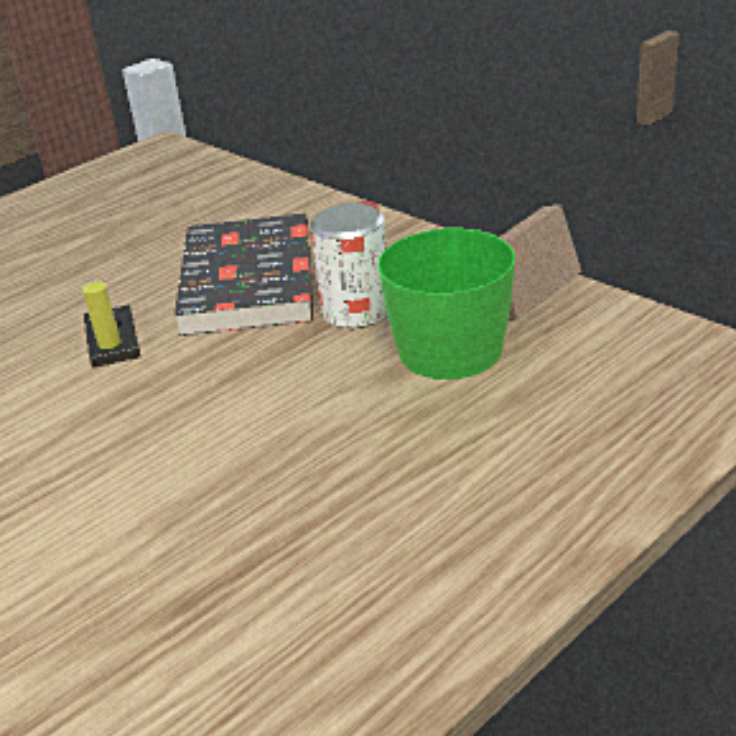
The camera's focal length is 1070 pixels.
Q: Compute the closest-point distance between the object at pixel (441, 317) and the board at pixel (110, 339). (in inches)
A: 10
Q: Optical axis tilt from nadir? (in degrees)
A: 57
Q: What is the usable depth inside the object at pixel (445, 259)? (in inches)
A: 4
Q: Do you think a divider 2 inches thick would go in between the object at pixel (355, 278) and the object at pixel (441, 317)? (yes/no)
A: no
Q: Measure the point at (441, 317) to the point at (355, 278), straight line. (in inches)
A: 5
